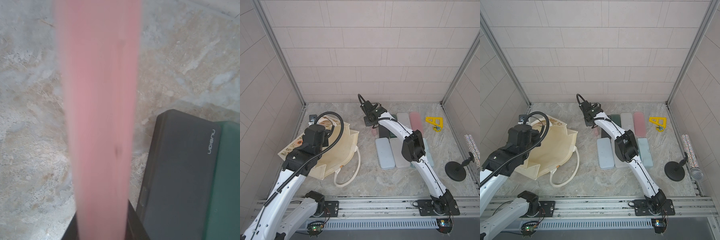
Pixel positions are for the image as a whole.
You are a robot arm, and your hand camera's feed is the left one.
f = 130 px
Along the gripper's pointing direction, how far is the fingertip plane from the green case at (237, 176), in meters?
0.051 m along the approach axis.

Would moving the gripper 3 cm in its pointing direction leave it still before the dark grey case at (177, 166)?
yes

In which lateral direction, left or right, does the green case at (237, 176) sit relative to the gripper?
I'd say right.

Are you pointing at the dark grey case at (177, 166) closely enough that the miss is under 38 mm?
no

